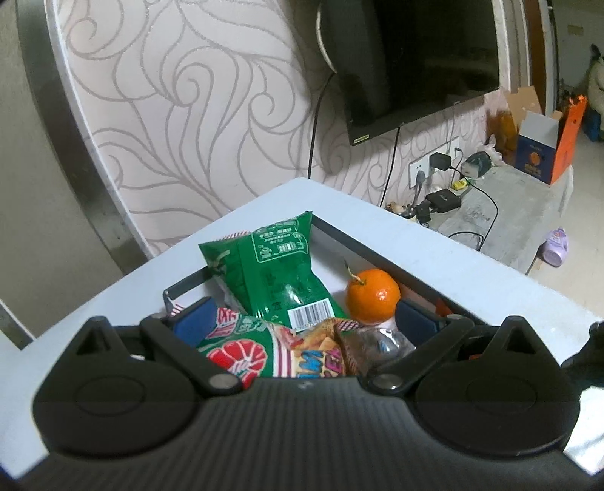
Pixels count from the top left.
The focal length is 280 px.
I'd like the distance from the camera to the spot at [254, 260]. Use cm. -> That's 20.1 cm.
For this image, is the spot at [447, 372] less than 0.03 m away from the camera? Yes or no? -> No.
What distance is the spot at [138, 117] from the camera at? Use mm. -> About 374 mm.
